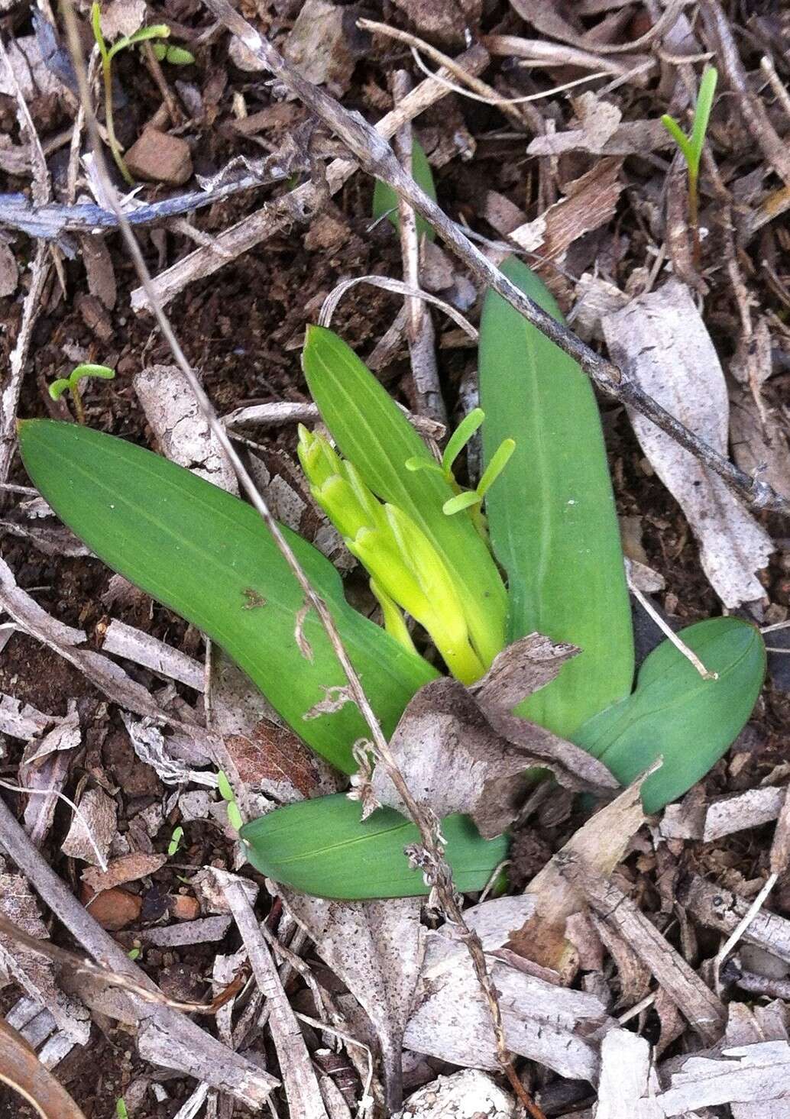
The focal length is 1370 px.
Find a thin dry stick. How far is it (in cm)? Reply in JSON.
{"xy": [409, 276], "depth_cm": 25.5}
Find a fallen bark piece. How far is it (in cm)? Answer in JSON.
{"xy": [705, 409], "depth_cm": 25.2}
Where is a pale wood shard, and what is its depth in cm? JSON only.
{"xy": [296, 199], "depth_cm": 25.8}
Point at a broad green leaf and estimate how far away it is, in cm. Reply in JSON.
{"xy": [553, 509], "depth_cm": 23.9}
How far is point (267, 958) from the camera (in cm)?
24.7
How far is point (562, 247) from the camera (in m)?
0.260
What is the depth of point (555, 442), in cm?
24.0
